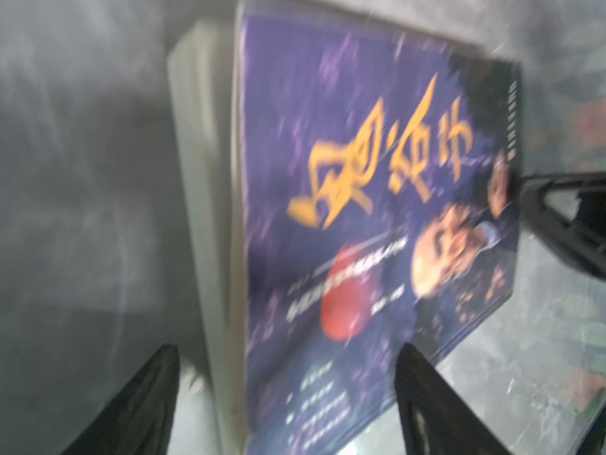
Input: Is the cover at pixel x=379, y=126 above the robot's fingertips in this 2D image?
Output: yes
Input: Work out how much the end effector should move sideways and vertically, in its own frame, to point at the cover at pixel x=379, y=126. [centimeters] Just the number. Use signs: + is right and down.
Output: 3.7, -4.9
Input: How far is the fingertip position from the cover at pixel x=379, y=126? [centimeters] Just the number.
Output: 8.7
